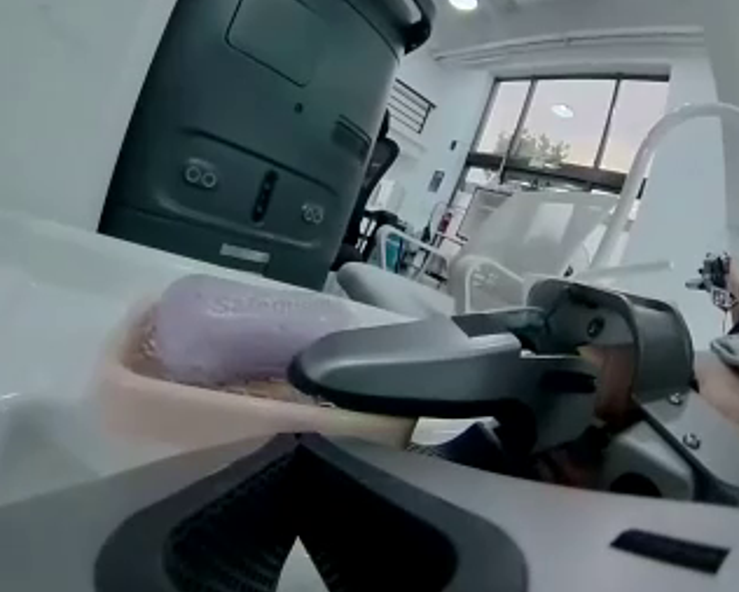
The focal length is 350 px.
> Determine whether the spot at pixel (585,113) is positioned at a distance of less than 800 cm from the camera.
yes
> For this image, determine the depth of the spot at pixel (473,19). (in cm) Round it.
514 cm
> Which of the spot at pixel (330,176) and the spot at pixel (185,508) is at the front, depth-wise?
the spot at pixel (185,508)
